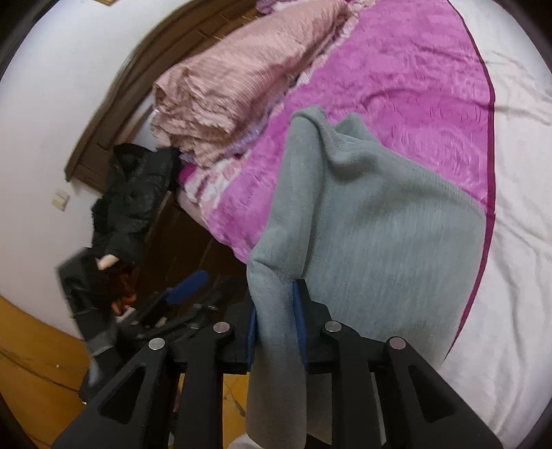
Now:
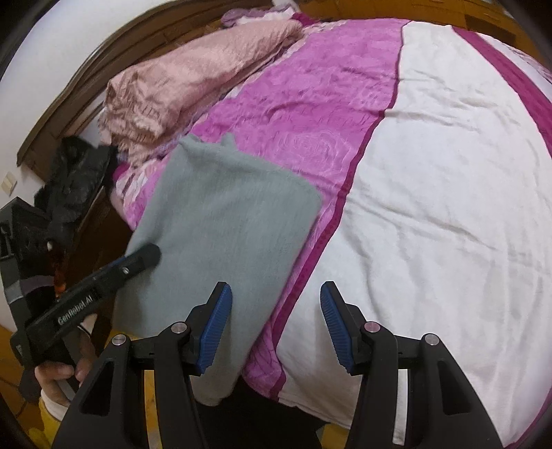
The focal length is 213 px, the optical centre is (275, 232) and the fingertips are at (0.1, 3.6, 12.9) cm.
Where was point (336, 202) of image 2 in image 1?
[486, 223]
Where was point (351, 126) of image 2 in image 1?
[470, 123]
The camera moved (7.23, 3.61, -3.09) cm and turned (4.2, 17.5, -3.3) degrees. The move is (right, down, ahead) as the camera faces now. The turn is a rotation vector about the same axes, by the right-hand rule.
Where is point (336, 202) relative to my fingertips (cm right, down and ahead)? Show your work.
In image 1: (486, 223)
Lens distortion: too large to triangulate
Estimated depth ≈ 17.9 cm
Right of the camera ≈ 5.3 cm
Down from the camera ≈ -2.6 cm
From the fingertips = (right, down, depth) - fingertips = (5.3, -2.6, 17.9) - (0.1, 3.6, 12.9) = (5.2, -6.2, 5.0) cm
Between the fingers? no
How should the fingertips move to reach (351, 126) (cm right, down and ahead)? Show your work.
In image 1: (470, 123)
Lens distortion: too large to triangulate
Estimated depth ≈ 23.2 cm
Right of the camera ≈ 9.5 cm
Down from the camera ≈ -13.3 cm
From the fingertips = (right, down, depth) - fingertips = (9.5, -13.3, 23.2) - (0.1, 3.6, 12.9) = (9.4, -16.9, 10.3) cm
Between the fingers? no
